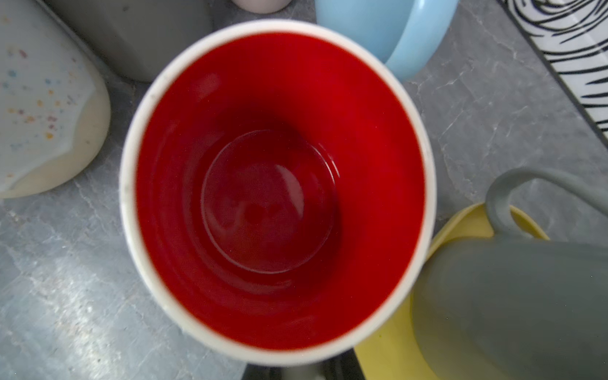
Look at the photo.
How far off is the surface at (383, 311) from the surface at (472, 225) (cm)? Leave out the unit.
12.0

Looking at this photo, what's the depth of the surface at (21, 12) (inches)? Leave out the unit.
3.4

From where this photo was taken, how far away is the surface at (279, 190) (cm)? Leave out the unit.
12.9

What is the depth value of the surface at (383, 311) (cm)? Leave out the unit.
6.4

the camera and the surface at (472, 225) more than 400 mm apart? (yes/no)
No

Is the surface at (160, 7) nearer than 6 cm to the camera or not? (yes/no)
No

